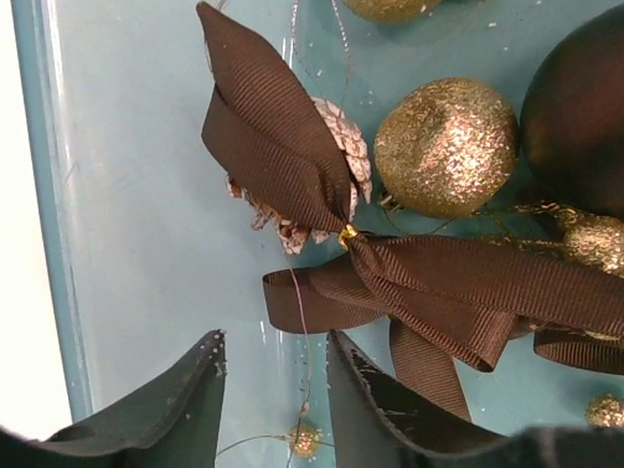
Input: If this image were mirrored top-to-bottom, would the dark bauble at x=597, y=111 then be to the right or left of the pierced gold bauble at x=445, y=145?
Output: right
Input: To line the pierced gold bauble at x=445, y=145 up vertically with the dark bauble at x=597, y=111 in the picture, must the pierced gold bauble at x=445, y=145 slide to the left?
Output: no
